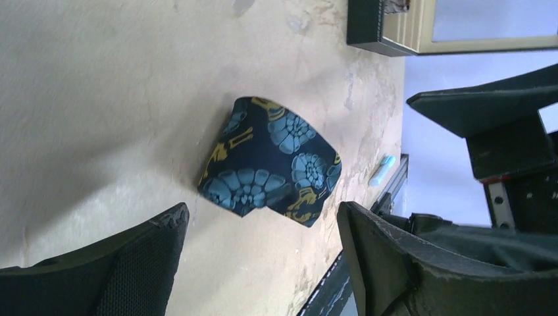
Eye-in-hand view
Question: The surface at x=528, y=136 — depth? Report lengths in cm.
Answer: 19.9cm.

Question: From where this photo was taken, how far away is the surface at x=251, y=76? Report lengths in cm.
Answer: 24.3cm.

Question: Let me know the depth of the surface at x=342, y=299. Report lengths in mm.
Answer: 505mm.

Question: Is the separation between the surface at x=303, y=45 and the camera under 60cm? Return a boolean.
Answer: True

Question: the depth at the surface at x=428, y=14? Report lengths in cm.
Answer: 56.4cm.

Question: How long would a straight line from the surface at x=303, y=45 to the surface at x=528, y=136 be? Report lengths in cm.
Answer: 21.4cm.

